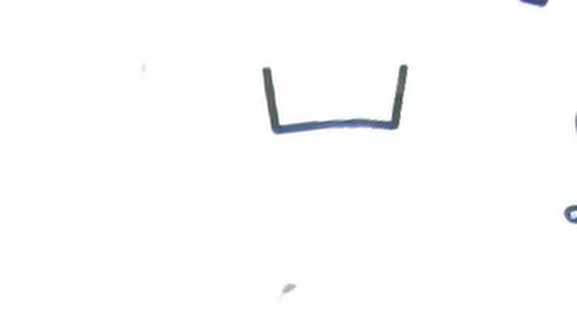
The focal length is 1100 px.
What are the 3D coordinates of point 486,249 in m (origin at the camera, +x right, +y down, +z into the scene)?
(0.040, 0.018, 0.223)

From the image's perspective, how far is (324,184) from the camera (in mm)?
231

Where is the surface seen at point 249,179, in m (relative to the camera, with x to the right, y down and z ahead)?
(-0.008, 0.004, 0.233)

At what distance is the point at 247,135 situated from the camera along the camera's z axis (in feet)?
0.78

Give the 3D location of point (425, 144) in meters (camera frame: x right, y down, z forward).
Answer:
(0.030, -0.004, 0.236)

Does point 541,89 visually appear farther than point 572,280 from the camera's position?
Yes

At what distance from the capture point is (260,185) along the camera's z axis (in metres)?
0.23

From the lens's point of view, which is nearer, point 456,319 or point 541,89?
point 456,319

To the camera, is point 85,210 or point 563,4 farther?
point 563,4

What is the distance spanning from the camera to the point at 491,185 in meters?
0.23

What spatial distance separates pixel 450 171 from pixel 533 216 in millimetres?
20

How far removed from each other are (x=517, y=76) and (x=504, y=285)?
2.06 inches

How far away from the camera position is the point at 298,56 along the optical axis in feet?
0.82

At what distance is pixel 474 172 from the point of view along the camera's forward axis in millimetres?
233

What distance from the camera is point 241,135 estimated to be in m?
0.24

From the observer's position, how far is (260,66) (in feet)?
0.81

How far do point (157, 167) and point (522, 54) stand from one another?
8.6 cm

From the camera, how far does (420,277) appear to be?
21.9 centimetres

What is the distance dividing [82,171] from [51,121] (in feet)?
0.05

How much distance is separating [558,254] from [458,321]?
26 millimetres

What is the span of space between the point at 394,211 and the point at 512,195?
2.5 centimetres
